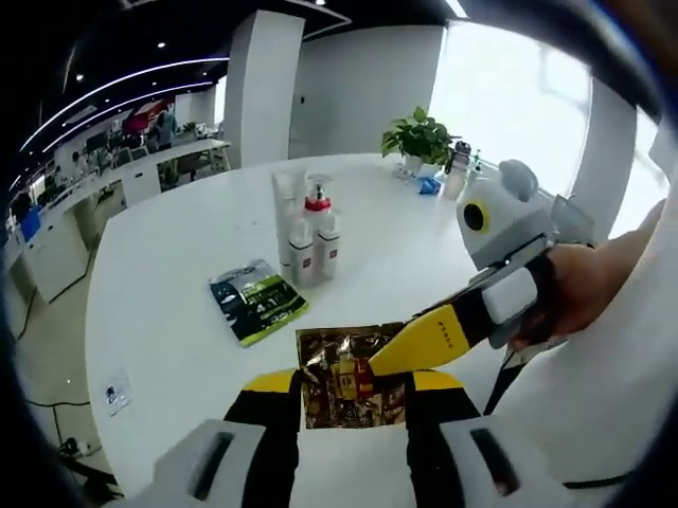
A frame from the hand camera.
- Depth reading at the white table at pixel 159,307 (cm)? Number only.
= 27.0
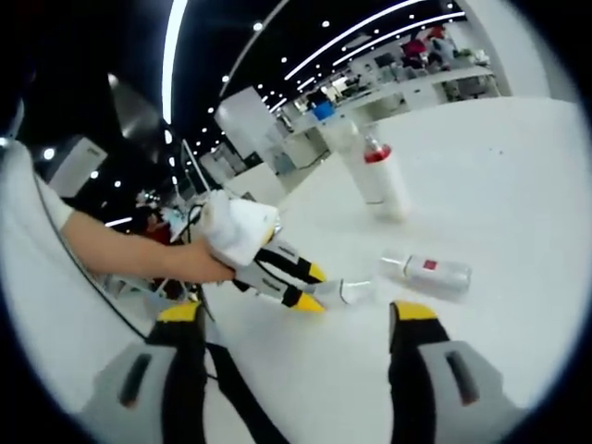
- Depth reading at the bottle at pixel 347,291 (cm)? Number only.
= 25.6
